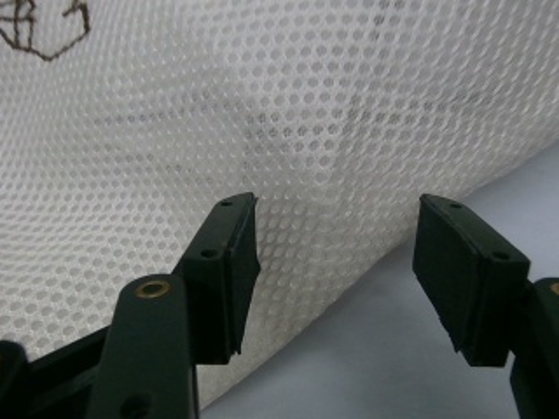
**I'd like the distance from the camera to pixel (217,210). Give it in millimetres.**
Looks like 92 millimetres.

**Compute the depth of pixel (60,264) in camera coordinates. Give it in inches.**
It's roughly 5.2 inches from the lens.

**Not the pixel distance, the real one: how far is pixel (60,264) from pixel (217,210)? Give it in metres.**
It's about 0.073 metres.

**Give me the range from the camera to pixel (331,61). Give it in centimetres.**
Approximately 10.4 centimetres.

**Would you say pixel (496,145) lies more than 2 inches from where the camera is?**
Yes.

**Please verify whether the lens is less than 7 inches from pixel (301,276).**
Yes.

